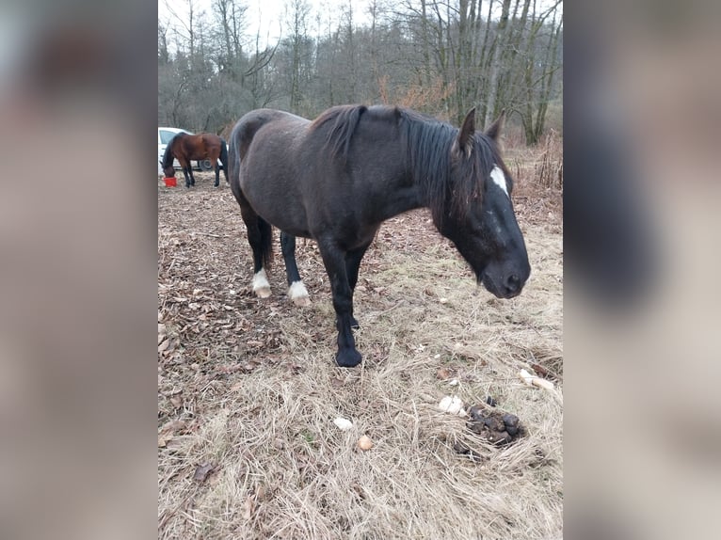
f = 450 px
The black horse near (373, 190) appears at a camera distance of 104.8 in.
